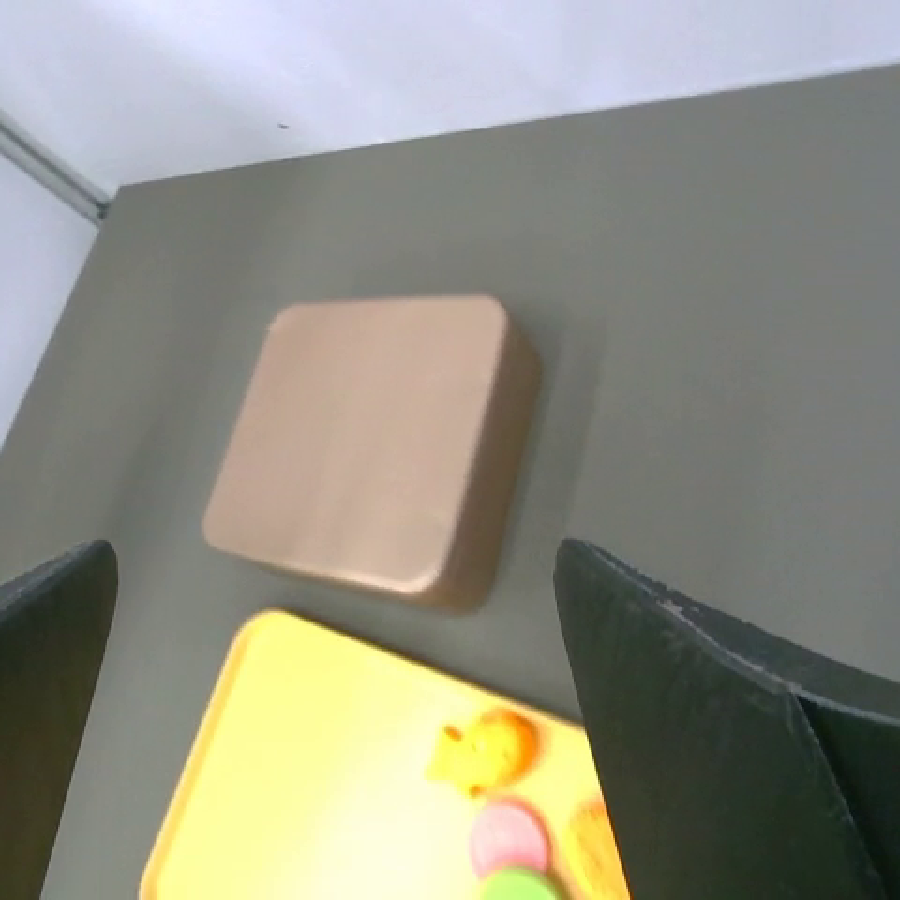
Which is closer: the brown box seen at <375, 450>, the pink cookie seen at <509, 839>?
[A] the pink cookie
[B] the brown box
A
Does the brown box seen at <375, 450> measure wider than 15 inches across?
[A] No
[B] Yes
A
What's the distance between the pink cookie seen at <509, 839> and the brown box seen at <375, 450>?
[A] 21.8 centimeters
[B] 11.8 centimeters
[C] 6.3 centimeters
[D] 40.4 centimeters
A
